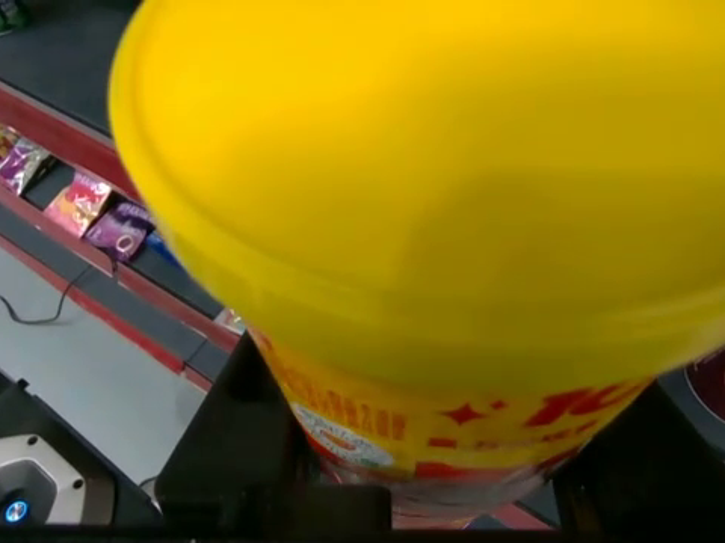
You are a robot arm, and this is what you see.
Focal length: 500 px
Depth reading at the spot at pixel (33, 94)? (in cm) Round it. about 48 centimetres
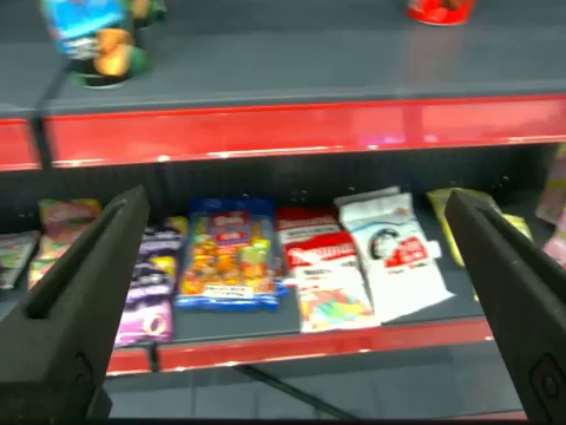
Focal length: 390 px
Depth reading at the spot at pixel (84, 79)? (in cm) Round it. about 31 centimetres
